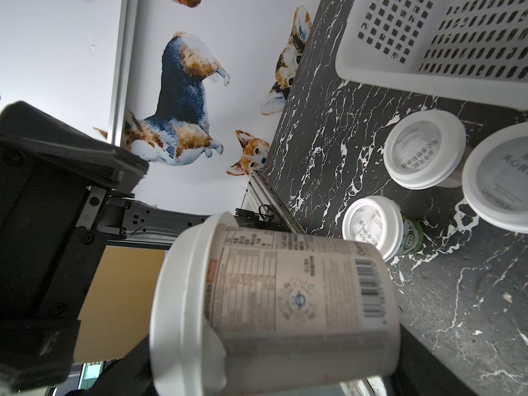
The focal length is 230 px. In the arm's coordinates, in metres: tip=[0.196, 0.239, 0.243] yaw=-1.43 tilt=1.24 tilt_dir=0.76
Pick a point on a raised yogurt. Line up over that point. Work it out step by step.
Raised yogurt: at (299, 289)
Where the gripper would land: (501, 316)
Error right in the image ≈ 0.028 m, ignoring height (the point only appears left of the landing spot because of the viewpoint)
Error up in the image ≈ 0.011 m
Image right, in the arm's axes = (cos(yaw), sin(yaw)) = (cos(-1.43), sin(-1.43)) = (0.140, -0.990)
Image up, in the arm's axes = (-sin(yaw), cos(yaw)) = (0.990, 0.140)
Move = error right · image right + error up · image up = 0.028 · (0.140, -0.990) + 0.011 · (0.990, 0.140) = (0.015, -0.026) m
Goal = tip + move = (0.196, 0.239) + (0.015, -0.026) = (0.211, 0.213) m
Length of the move = √(0.015² + (-0.026)²) = 0.030 m
Lined up before moving (within 0.02 m)? 0.030 ≥ 0.02, so no
